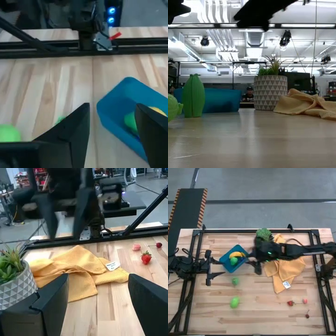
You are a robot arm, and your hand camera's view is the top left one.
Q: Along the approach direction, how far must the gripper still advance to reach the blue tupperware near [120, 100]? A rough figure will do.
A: approximately 27 centimetres
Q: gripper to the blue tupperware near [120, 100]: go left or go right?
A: right
